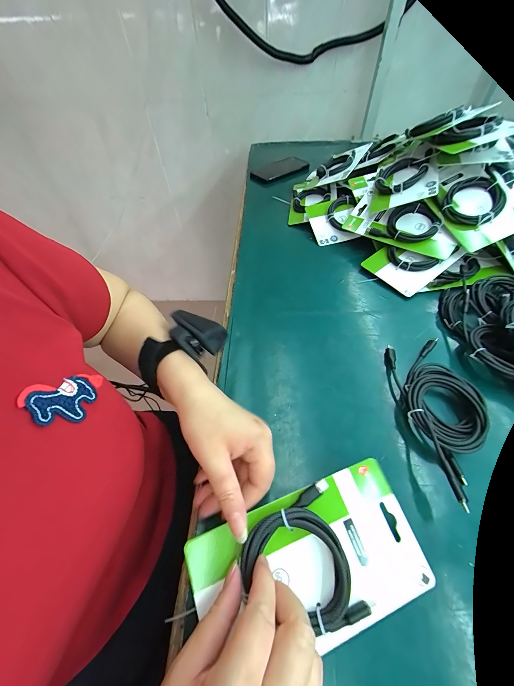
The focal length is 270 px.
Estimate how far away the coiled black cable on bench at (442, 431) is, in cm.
28.9
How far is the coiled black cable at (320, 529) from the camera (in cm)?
20.4
